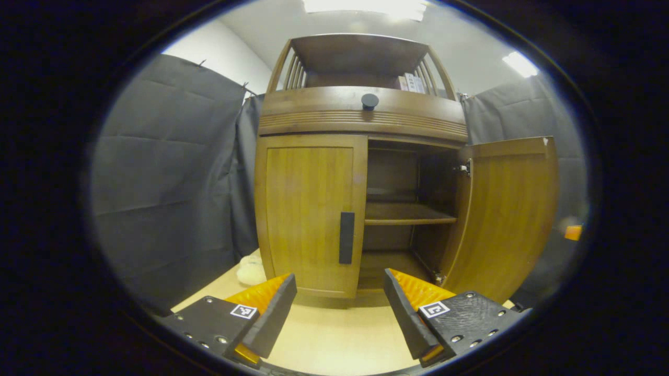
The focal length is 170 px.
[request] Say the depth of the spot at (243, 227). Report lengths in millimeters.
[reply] 1049 mm.
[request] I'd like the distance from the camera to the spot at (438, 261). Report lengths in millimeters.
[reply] 439 mm.
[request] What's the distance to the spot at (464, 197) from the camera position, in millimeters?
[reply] 360 mm.
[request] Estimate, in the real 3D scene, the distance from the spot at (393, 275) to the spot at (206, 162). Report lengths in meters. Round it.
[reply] 1.19 m.
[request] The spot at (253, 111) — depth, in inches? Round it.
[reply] 45 in.
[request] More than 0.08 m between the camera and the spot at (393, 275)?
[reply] Yep.
